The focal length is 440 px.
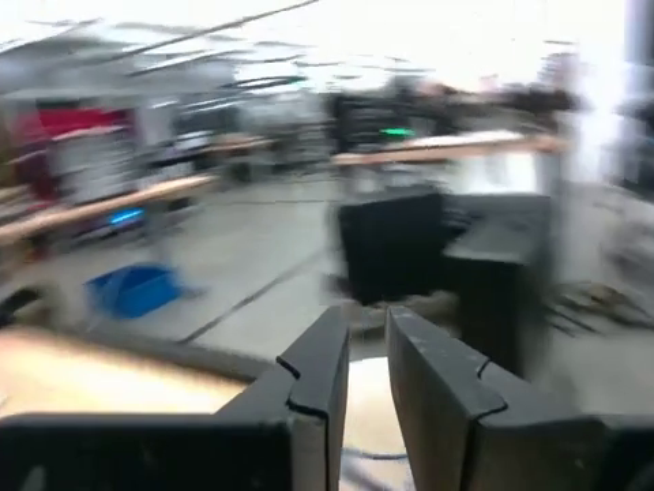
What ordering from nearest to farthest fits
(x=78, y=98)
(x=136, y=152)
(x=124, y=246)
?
(x=136, y=152)
(x=124, y=246)
(x=78, y=98)

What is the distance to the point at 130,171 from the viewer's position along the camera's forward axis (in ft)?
8.806

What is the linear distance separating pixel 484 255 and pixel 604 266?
1662 millimetres

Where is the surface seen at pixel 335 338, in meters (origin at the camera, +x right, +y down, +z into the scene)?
(0.002, 0.018, 0.085)

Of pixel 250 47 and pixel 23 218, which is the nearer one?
pixel 23 218

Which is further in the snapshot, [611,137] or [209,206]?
[209,206]

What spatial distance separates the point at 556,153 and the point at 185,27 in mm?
4103

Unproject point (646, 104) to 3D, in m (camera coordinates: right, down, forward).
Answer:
(1.578, -0.696, 2.189)

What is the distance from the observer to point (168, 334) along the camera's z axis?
2416 millimetres

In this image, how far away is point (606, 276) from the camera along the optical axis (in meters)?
2.585

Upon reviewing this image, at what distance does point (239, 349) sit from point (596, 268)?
2.178m

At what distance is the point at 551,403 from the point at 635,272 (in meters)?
3.077

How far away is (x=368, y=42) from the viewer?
423.5 centimetres

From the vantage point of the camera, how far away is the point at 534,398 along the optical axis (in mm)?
62

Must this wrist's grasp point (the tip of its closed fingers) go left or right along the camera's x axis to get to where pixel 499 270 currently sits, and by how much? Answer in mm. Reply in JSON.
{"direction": "right", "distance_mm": 565}

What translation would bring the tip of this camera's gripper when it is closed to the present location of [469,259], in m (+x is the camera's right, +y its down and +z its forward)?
(0.477, 0.030, 1.407)

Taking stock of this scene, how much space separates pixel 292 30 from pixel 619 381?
4.358 metres

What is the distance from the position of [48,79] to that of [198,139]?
5.296 feet

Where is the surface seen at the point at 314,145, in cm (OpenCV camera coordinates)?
(-15.5, -117.1, 518.4)

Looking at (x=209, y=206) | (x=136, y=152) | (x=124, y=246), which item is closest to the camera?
(x=136, y=152)

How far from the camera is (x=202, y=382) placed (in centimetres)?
46.9

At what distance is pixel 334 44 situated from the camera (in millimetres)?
4384

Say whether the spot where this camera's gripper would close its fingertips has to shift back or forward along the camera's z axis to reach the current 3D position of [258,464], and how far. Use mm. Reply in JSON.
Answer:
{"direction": "back", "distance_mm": 73}

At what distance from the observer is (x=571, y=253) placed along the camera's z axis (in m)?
2.902

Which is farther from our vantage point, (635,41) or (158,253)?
(158,253)

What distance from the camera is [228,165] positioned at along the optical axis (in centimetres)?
534.3

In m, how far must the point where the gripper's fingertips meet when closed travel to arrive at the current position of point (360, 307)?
2.035
